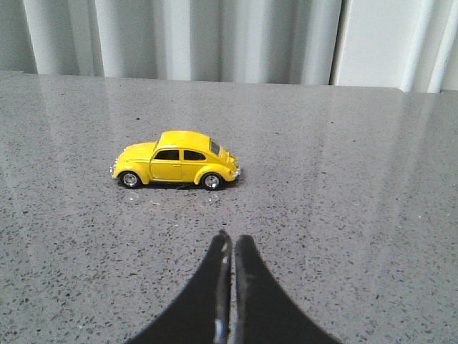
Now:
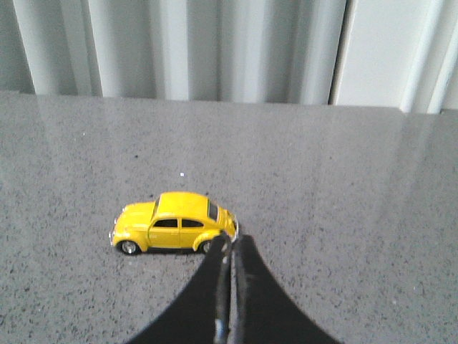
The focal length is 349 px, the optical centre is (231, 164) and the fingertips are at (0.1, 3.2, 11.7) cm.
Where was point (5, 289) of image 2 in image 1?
[3, 211]
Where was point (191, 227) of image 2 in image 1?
[193, 160]
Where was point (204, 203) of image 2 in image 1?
[206, 140]
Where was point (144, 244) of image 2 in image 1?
[145, 176]
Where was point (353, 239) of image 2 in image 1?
[356, 180]
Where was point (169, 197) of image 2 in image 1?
[171, 133]
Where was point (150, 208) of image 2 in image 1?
[152, 145]
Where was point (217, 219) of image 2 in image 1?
[219, 154]
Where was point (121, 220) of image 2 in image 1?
[122, 156]
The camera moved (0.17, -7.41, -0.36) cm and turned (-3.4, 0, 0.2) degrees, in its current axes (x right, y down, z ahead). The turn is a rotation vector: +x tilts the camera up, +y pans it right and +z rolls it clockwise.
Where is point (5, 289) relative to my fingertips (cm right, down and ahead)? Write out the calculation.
In image 1: (3, 211)
Lens distortion: small
With the camera's turn undone = (3, 211) rotated by (3.4, 0, -0.2) degrees = (5, 191)
Disparity in y = 191 - 289 = -98 px
Pixels from centre = 191 - 164 = 27 px
Depth = (focal length * move down - pixels from centre * move ahead) / disparity = (349 * (-7.41) - 27 * (-0.36)) / (-98) = (-2586.09 - (-9.72)) / (-98) = -2576.37 / (-98) = 26.3 cm
Right of the camera ~ -16.9 cm
Down from the camera ~ 9.3 cm
From the fingertips = (right, down, depth) - fingertips = (-16.9, 9.3, 26.3) - (0.1, 3.2, 11.7) = (-17.0, 6.1, 14.6) cm
If I closed now, would that point be between the fingertips? no
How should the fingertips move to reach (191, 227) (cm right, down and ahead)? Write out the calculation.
In image 1: (193, 160)
Lens distortion: small
With the camera's turn undone = (193, 160) rotated by (3.4, 0, -0.2) degrees = (193, 139)
Disparity in y = 139 - 227 = -88 px
Pixels from centre = 139 - 164 = -25 px
Depth = (focal length * move down - pixels from centre * move ahead) / disparity = (349 * (-7.41) - (-25) * (-0.36)) / (-88) = (-2586.09 - 9) / (-88) = -2595.09 / (-88) = 29.5 cm
Right of the camera = (x - centre x) * depth / focal length = (191 - 231) * 29.5 / 349 = -3.4 cm
Down from the camera = (y - centre y) * depth / focal length = (227 - 164) * 29.5 / 349 = 5.3 cm
From the fingertips = (right, down, depth) - fingertips = (-3.4, 5.3, 29.5) - (0.1, 3.2, 11.7) = (-3.5, 2.1, 17.8) cm
If I closed now, would that point be between the fingertips? no
